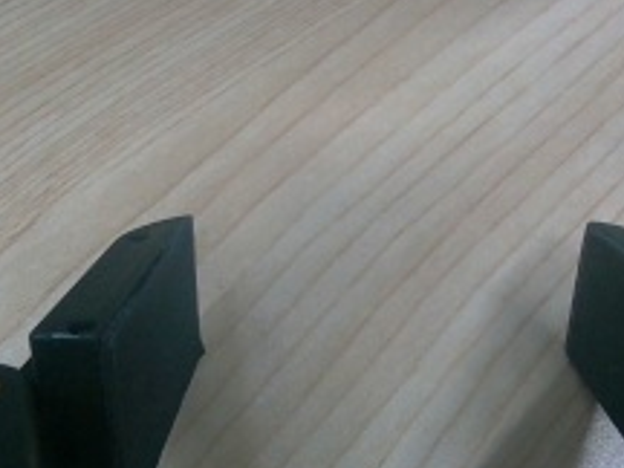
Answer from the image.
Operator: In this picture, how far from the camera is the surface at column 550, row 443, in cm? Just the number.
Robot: 10.1
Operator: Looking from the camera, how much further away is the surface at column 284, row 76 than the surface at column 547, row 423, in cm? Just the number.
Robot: 4.0
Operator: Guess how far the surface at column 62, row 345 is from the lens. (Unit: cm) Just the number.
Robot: 6.5
